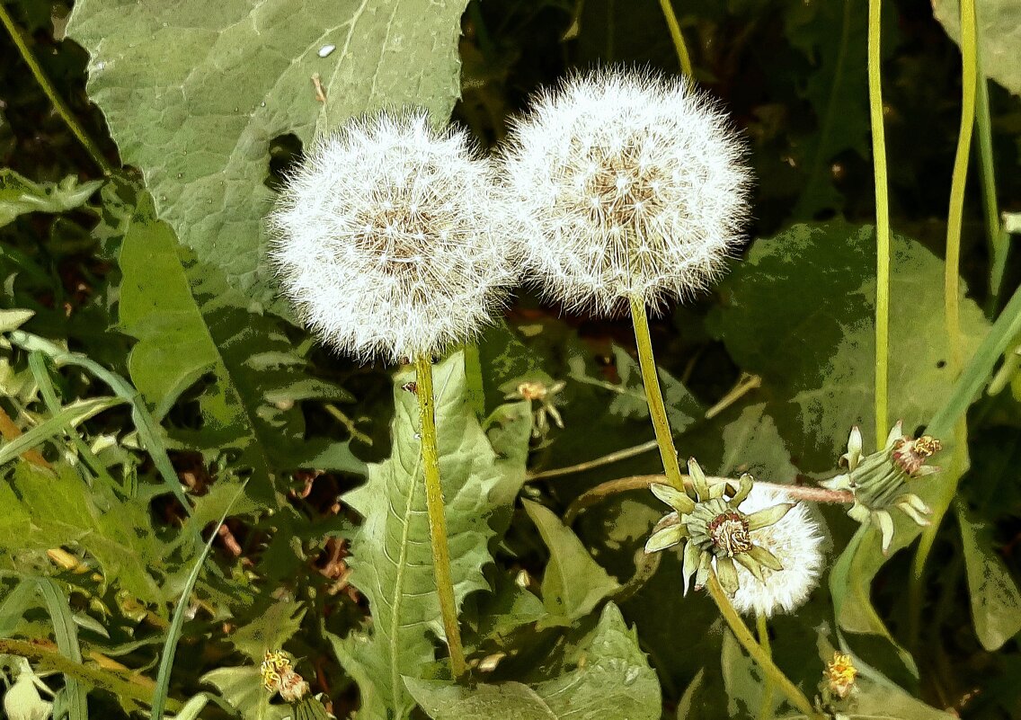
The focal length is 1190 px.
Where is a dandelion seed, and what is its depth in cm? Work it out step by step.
Position in the image: (391, 238)
Endpoints: (359, 120), (424, 354)
Span in pixels = sqrt((424 - 359)**2 + (354 - 120)**2) = 243 px
Real span ~ 4.5 cm
Depth = focal length * real span / span in pixels = 1190 * 4.5 / 243 = 22.0 cm
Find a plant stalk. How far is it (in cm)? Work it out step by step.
Position in the image: (436, 514)
Endpoints: (421, 354), (455, 676)
Span in pixels = sqrt((455 - 421)**2 + (676 - 354)**2) = 324 px
Real span ~ 5.7 cm
Depth = focal length * real span / span in pixels = 1190 * 5.7 / 324 = 20.9 cm
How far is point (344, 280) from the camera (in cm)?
21.7
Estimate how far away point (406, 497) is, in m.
0.243
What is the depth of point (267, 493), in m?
0.290
